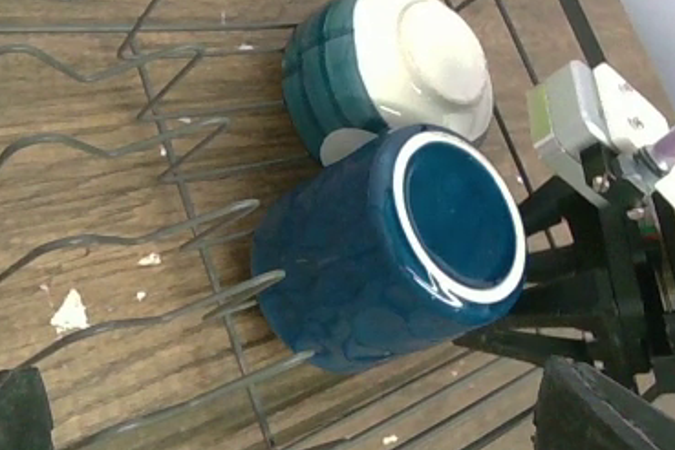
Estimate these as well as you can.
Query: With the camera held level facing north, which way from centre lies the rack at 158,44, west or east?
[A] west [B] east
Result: A
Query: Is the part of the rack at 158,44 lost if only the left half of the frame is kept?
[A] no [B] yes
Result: A
